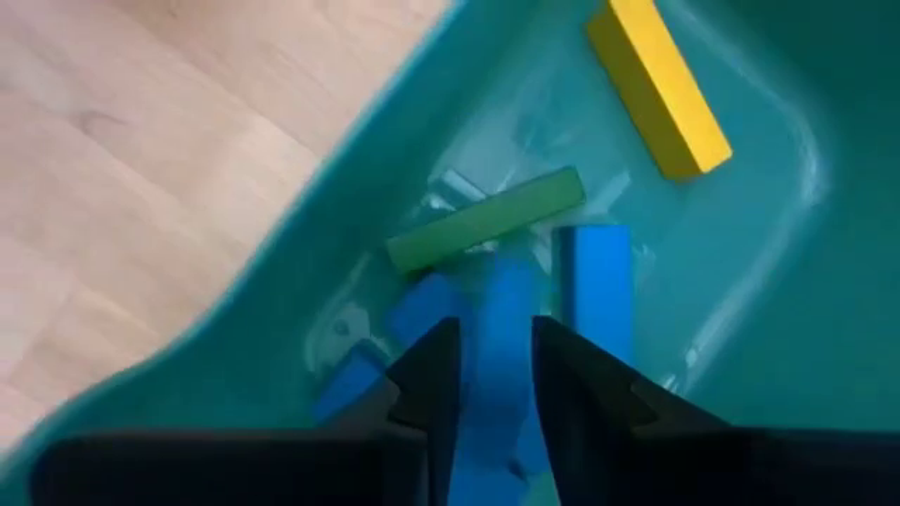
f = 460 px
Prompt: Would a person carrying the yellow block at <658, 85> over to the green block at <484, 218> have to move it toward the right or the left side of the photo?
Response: Left.

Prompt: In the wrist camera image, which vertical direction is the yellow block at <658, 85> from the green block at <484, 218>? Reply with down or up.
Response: Up.

